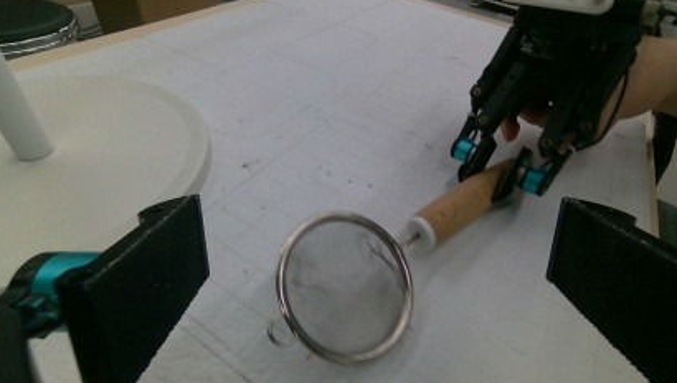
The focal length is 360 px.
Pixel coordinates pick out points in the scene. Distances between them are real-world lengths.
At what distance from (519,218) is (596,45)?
0.383 feet

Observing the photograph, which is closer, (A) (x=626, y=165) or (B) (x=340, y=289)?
(B) (x=340, y=289)

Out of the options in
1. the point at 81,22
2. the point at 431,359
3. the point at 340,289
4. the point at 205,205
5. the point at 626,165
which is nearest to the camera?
the point at 431,359

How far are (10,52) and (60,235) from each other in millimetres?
992

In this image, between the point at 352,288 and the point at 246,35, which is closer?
the point at 352,288

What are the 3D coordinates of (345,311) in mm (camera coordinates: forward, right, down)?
(182, 4, 61)

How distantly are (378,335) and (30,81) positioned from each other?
327 millimetres

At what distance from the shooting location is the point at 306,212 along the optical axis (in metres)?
0.230

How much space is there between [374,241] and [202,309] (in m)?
0.102

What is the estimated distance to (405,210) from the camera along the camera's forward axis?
24.1 centimetres

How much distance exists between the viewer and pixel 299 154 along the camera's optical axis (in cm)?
27.3

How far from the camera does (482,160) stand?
25.2 cm

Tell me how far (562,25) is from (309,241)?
0.665 feet

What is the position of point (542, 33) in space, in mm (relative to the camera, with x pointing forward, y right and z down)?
(230, 132, -102)

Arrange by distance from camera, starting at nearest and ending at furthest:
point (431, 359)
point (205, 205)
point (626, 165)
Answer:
1. point (431, 359)
2. point (205, 205)
3. point (626, 165)

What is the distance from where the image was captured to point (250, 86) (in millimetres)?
342

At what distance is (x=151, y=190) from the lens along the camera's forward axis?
0.706 ft

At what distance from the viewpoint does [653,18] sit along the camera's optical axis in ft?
0.682

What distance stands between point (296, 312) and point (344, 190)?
9.6 centimetres

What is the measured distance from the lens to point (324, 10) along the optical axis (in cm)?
53.3

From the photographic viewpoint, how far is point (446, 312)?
0.616ft

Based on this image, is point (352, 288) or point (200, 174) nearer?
point (352, 288)

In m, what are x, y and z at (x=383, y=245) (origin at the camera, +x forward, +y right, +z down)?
(0.216, 0.027, 0.032)
